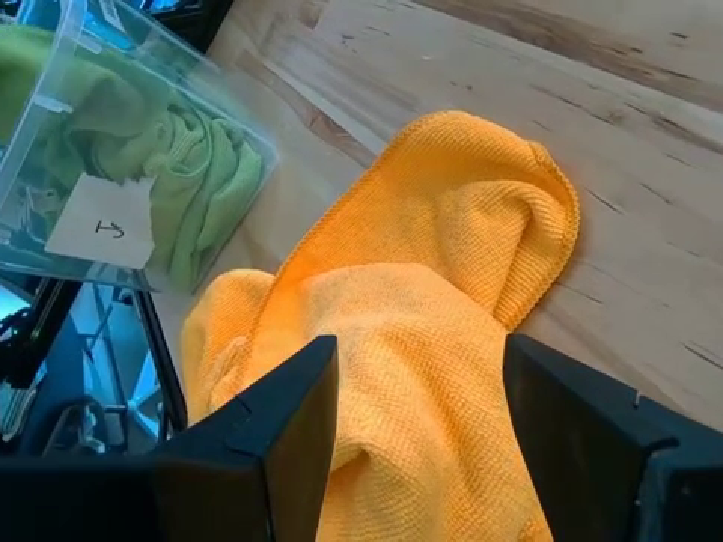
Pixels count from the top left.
[INFO] viewer distance to the point at (333,27): 36 cm
[INFO] greater camera distance (the point at (389,226), the point at (634,250)): The point at (389,226)
[INFO] closer to camera (the point at (683,36) vs the point at (179,366)): The point at (683,36)
[INFO] the point at (439,344) z distance from camera: 17 cm
